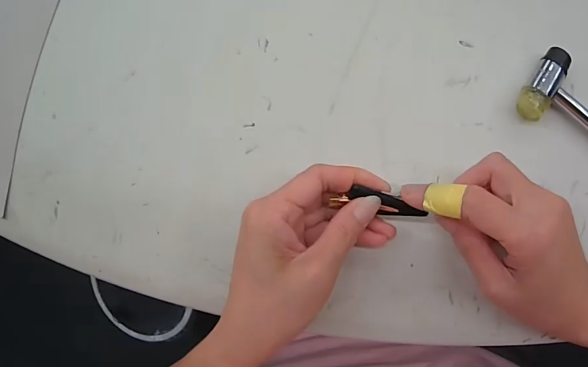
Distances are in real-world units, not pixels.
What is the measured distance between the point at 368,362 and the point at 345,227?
7.29 inches

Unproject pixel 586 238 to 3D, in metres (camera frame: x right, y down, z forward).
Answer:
(0.221, 0.053, 0.251)

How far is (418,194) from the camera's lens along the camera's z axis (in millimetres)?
231

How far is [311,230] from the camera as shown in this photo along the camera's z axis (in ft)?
0.874

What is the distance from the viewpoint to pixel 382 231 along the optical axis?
25.6cm

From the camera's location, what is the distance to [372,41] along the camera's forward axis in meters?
0.284

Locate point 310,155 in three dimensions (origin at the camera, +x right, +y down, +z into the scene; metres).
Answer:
(0.012, -0.020, 0.288)

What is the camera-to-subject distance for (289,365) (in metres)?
0.371

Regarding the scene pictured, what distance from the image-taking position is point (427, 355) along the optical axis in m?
0.346

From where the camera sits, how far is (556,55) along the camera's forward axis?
0.787 ft

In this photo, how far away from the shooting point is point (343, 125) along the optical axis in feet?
0.936

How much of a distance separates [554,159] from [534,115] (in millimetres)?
41

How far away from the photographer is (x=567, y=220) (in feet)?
0.667

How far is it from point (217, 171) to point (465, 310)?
0.683 feet

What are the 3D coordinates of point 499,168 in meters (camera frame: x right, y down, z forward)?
(0.121, -0.006, 0.217)

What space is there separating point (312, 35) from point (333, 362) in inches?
11.58
